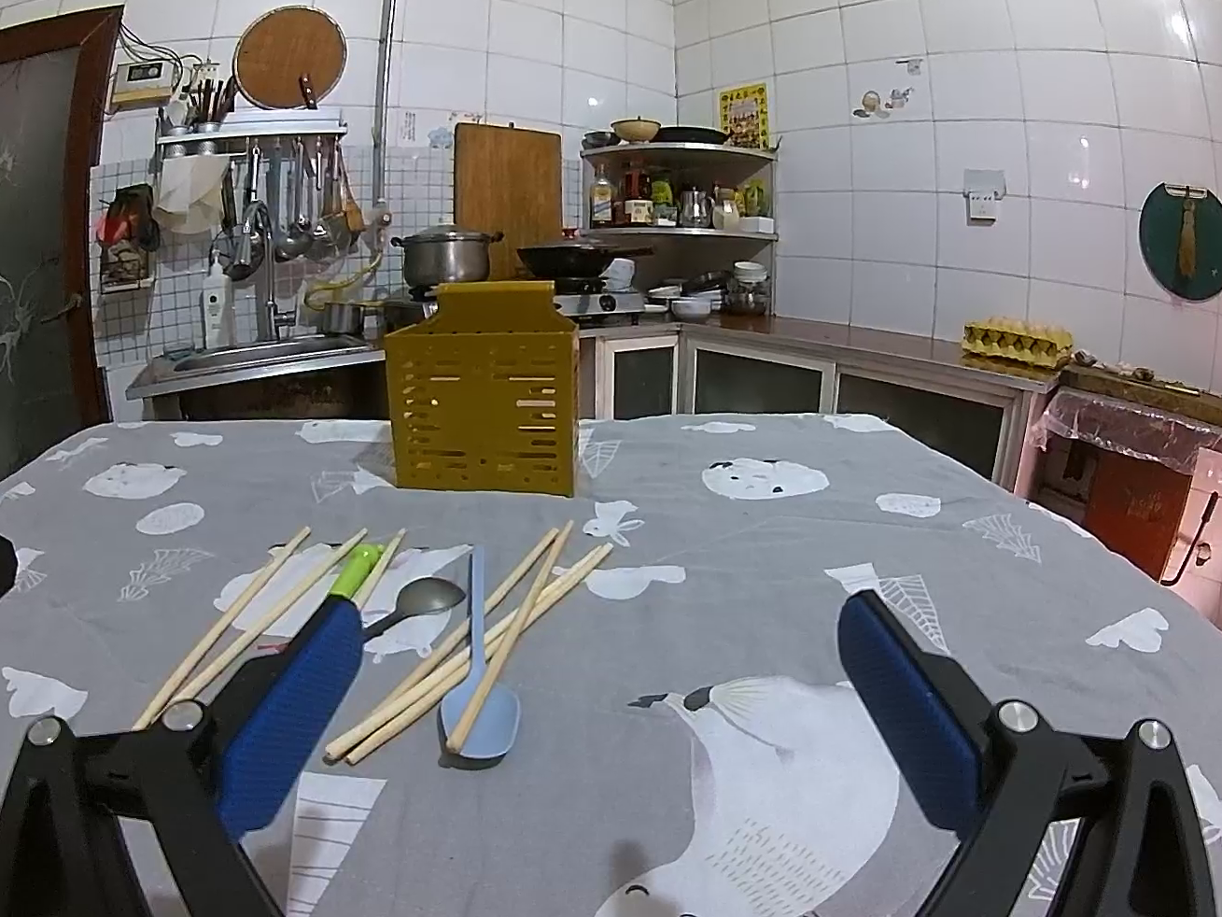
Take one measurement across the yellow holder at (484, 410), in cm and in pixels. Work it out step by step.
Physical span ≈ 15.5 cm
Opposite edges: (386, 388), (577, 388)
Apparent span = 577 - 386 = 191 px
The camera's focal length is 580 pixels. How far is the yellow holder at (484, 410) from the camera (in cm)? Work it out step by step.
Depth = focal length · physical span / apparent span = 580 · 15.5 / 191 = 47.1 cm
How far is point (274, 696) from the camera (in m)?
0.07
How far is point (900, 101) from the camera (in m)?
1.53
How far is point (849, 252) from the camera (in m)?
1.84
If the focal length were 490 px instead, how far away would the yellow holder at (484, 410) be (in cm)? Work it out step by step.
Depth = focal length · physical span / apparent span = 490 · 15.5 / 191 = 39.8 cm
